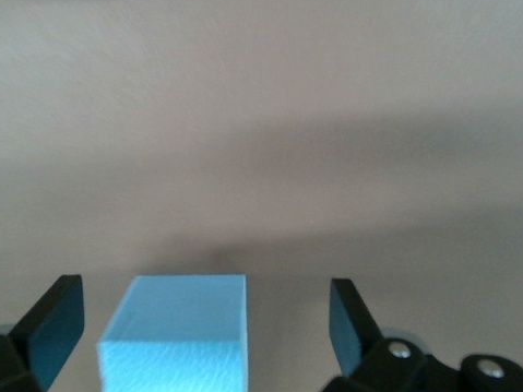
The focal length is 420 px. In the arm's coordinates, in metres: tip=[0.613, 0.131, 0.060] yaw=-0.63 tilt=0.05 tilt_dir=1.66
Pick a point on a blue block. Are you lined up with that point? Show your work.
Blue block: at (177, 333)
Spot straight below the gripper: (221, 236)
Offset right in the image: about -0.014 m
Offset up in the image: about -0.020 m
Image right, in the arm's axes = (cos(yaw), sin(yaw)) = (cos(-0.63), sin(-0.63)) = (0.808, -0.589)
Image up, in the arm's axes = (-sin(yaw), cos(yaw)) = (0.589, 0.808)
Move = offset right * image right + offset up * image up = -0.014 * (0.808, -0.589) + (-0.020) * (0.589, 0.808) = (-0.023, -0.008) m
Target = tip + move = (0.613, 0.131) + (-0.023, -0.008) = (0.590, 0.123) m
Distance to move = sqrt((-0.023)^2 + (-0.008)^2) = 0.024 m
Lined up (within 0.02 m)? 0.024 >= 0.02, so no
